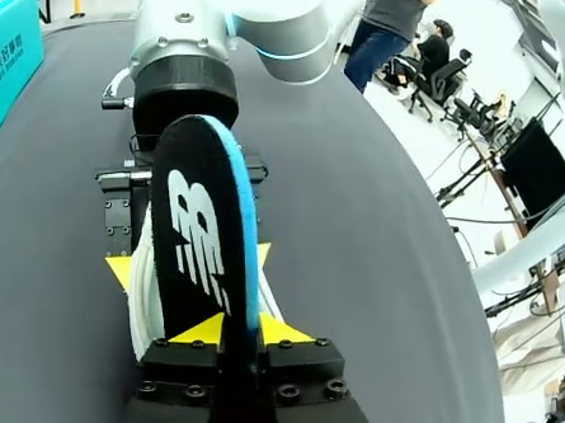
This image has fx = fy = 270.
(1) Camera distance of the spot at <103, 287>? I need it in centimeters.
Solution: It's roughly 17.6 cm from the lens.
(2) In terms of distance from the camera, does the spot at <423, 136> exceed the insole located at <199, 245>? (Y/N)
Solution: Y
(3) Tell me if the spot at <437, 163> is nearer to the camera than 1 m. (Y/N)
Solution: N
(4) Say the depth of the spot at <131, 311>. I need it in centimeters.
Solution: Depth: 12.1 cm.
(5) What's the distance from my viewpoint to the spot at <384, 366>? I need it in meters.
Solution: About 0.225 m from the camera.
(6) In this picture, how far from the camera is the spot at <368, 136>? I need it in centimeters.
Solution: It's about 44.7 cm away.
